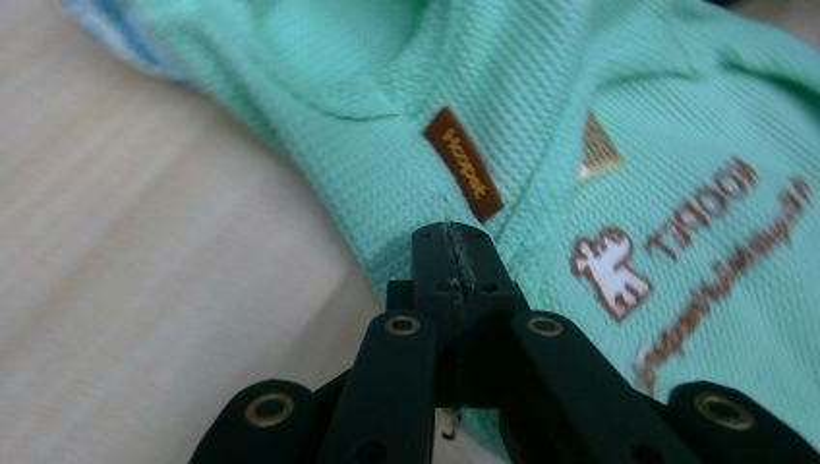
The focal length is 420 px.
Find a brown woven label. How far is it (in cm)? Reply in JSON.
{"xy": [445, 132], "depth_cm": 10.2}
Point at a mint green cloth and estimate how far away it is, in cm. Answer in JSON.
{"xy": [337, 72], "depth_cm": 10.7}
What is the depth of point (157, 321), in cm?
10.5
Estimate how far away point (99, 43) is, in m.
0.125
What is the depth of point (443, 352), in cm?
7.7
